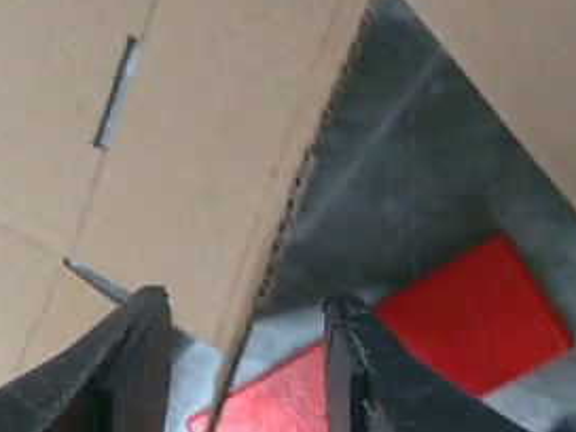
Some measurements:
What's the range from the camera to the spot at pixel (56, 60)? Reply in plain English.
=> Seen from the camera, the spot at pixel (56, 60) lies at a depth of 21.9 cm.
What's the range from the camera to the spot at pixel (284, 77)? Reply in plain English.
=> Seen from the camera, the spot at pixel (284, 77) lies at a depth of 20.0 cm.
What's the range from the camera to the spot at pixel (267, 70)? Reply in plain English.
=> Seen from the camera, the spot at pixel (267, 70) lies at a depth of 20.1 cm.
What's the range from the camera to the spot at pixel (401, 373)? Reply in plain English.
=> Seen from the camera, the spot at pixel (401, 373) lies at a depth of 10.2 cm.
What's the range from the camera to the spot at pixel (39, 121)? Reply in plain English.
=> Seen from the camera, the spot at pixel (39, 121) lies at a depth of 22.2 cm.
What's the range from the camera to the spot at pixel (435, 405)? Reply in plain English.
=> Seen from the camera, the spot at pixel (435, 405) lies at a depth of 9.2 cm.
